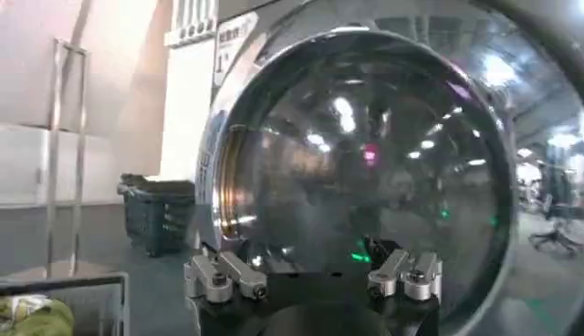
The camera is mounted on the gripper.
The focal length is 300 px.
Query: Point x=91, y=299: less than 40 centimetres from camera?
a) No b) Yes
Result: a
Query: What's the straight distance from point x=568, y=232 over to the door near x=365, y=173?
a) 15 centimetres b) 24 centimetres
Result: b
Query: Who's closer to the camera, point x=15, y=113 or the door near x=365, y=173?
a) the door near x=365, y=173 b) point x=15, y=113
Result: a
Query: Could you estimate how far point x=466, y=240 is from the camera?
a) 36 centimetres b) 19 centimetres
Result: a
